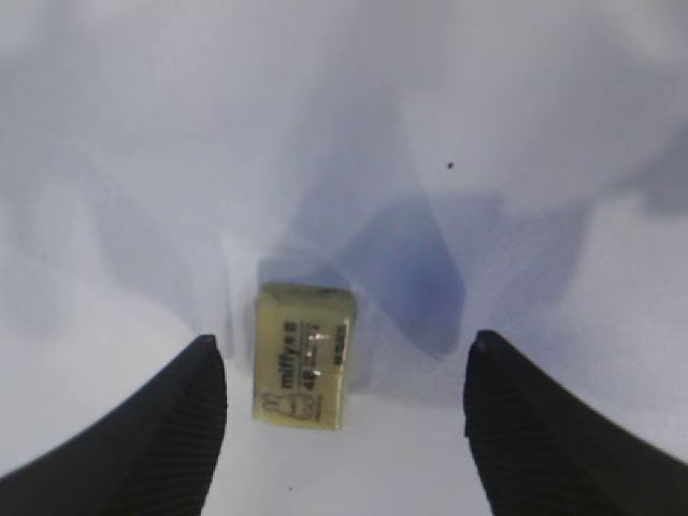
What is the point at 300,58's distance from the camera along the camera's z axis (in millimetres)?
102

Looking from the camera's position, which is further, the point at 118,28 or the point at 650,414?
the point at 650,414

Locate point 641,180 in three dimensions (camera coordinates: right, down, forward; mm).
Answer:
(60, -11, 107)

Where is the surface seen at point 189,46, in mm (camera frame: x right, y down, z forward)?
(-30, -36, 102)

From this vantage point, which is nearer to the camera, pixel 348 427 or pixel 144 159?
pixel 144 159

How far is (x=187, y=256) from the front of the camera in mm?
121

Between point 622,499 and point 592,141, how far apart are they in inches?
2.67

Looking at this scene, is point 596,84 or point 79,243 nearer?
point 596,84

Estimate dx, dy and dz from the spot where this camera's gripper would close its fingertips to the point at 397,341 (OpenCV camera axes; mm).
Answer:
(14, 0, 6)

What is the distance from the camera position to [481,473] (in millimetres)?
109

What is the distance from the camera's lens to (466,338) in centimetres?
12.5

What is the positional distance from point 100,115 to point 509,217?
87mm

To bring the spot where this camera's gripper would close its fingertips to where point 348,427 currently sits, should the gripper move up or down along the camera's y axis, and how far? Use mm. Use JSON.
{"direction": "down", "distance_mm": 25}

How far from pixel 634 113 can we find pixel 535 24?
26 millimetres

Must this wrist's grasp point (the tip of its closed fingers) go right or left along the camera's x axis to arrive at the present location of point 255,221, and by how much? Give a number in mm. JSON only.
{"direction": "left", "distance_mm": 19}

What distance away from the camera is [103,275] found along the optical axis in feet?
0.408

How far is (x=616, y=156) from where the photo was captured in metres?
0.106

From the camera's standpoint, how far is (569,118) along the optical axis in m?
0.103

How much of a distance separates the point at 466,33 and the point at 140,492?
0.302 ft

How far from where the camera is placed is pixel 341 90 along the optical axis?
0.104 metres

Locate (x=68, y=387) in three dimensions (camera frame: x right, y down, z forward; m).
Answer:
(-0.073, 0.040, 0.139)

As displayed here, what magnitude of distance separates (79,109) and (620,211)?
11.3 centimetres

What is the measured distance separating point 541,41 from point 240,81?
0.057 meters

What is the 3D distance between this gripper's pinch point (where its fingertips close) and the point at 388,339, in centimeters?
1.3

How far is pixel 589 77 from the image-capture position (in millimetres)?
100
